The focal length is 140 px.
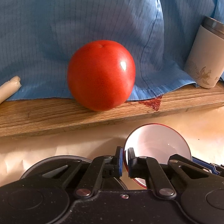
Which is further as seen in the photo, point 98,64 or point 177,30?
point 177,30

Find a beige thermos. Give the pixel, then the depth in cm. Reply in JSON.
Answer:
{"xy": [211, 55], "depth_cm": 15.7}

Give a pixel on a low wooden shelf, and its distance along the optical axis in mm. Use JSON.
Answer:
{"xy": [48, 115], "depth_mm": 149}

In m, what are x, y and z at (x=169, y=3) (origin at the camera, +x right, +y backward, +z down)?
(0.074, -0.141, -0.150)

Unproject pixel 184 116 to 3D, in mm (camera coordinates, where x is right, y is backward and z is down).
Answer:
(116, -207, 6)

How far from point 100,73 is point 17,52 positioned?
121mm

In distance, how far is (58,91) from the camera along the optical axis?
0.16 m

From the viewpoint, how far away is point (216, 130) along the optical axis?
0.21 meters

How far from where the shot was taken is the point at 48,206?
0.152 ft

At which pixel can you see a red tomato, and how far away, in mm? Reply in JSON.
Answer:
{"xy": [101, 75], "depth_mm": 119}

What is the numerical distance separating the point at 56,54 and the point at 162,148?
180 millimetres

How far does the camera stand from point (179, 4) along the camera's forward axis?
14.1 cm

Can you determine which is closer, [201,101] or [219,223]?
[219,223]

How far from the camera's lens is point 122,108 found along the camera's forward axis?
160 mm

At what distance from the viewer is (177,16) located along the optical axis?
156mm

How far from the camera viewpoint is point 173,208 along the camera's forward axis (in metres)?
0.04

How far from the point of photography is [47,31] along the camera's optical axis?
0.13 metres

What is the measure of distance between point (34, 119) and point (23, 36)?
0.335 ft

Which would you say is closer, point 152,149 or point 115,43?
point 115,43

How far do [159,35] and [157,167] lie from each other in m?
0.16

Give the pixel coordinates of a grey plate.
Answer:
(54, 163)
